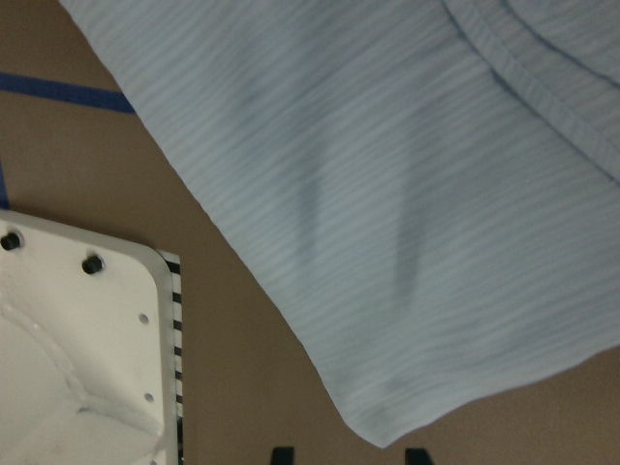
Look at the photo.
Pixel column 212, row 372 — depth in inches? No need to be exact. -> around 12in
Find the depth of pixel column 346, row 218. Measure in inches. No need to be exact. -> around 8in
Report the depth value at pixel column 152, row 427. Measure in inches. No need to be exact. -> around 13in
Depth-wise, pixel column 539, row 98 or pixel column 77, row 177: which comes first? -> pixel column 539, row 98
